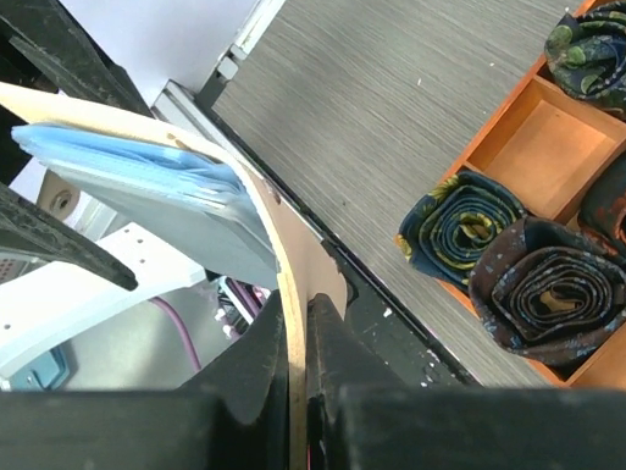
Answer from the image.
> The point at x=599, y=34 from the point at x=112, y=297, distance?
A: 16.2 inches B: 28.9 inches
A
> Which of the point at x=143, y=289 and the point at x=289, y=241 is at the greater distance from the camera?
A: the point at x=289, y=241 B: the point at x=143, y=289
B
> Any idea how far the point at x=143, y=289 is from the point at x=277, y=325?
A: 13.6 inches B: 4.2 inches C: 7.6 inches
A
> The point at x=277, y=325 vs the point at x=112, y=297: is the first one farther from the camera?
A: Yes B: No
B
> Checking: how far is the point at x=216, y=215 from my camera right now?
A: 2.4 inches B: 4.6 inches C: 8.7 inches
B
> Is the point at x=25, y=203 in front of the point at x=599, y=34, as seen from the camera?
A: Yes B: No
A
> dist the point at x=289, y=241 to the point at x=25, y=203?
A: 3.7 inches B: 2.4 inches
A
